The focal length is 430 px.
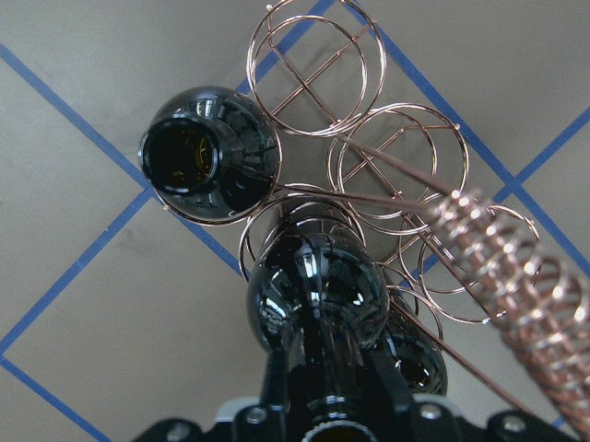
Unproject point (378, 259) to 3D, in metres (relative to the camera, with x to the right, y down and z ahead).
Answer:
(0.078, 0.037, 0.412)

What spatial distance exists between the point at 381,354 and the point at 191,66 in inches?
12.21

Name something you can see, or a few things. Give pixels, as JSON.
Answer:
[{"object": "open-mouthed bottle", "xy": [198, 157]}]

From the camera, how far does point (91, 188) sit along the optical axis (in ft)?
1.289

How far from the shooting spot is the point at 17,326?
0.420 m

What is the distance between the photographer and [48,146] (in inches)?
15.12

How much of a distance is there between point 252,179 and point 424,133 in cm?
21.9

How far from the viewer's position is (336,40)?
0.371 meters

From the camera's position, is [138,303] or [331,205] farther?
[138,303]

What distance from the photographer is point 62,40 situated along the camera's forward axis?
14.39 inches

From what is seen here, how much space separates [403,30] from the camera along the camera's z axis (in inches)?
14.58

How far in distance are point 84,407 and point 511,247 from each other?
0.431 m

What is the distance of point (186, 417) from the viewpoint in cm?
44.5

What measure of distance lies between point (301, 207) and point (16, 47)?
283 millimetres

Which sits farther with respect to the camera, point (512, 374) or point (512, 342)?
point (512, 374)

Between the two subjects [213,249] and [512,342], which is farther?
[213,249]

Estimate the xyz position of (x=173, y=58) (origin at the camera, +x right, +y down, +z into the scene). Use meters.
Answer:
(-0.107, -0.141, 0.371)

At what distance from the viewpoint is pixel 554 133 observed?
39.2 centimetres
